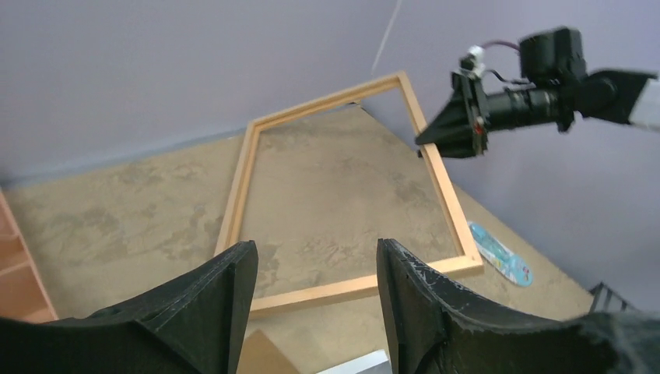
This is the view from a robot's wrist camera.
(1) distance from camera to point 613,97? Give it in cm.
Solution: 37 centimetres.
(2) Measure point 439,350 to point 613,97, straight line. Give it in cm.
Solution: 43 centimetres.
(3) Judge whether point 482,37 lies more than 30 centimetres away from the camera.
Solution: Yes.
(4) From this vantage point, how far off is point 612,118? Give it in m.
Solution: 0.38 metres.
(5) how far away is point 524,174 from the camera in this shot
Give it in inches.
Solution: 29 inches.
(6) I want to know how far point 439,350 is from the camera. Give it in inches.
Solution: 3 inches.
